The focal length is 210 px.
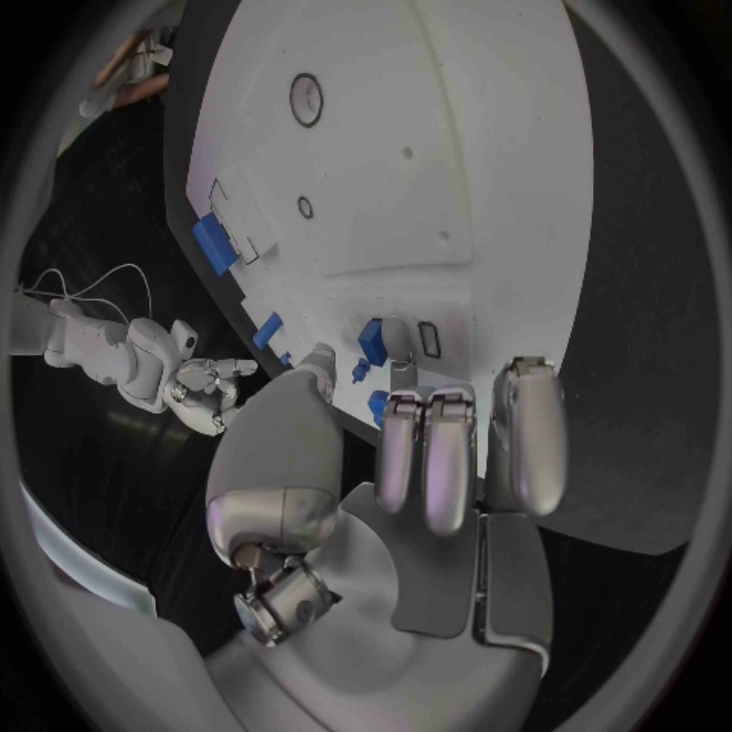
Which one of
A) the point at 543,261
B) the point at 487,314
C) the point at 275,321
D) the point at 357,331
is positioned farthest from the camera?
the point at 275,321

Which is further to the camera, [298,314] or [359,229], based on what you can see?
[298,314]

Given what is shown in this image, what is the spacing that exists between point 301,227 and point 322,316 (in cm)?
7.1

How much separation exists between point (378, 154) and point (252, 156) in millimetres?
101

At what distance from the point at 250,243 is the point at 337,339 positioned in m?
0.10

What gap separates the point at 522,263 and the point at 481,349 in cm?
5.0

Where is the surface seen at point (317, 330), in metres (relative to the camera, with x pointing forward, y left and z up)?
(0.203, 0.052, 0.030)

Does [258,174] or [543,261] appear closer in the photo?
[543,261]

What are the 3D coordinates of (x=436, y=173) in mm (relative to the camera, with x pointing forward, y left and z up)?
(65, -26, 61)

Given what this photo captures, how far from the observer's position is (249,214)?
0.13 meters

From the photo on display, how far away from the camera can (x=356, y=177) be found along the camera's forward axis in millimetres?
83

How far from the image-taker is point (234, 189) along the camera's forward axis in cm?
11.5

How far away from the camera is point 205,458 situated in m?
0.92

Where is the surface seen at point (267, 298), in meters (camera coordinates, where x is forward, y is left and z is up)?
(0.208, 0.113, 0.061)

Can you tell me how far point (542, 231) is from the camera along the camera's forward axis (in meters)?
0.06

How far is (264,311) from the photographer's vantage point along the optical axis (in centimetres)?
23.2

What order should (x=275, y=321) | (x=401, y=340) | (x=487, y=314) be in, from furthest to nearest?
1. (x=275, y=321)
2. (x=401, y=340)
3. (x=487, y=314)

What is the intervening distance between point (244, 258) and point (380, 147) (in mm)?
146

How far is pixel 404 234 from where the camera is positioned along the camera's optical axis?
90 millimetres

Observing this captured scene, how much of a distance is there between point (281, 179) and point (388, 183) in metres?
0.08

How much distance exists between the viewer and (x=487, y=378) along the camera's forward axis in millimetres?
124

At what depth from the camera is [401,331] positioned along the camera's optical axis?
4.94 inches
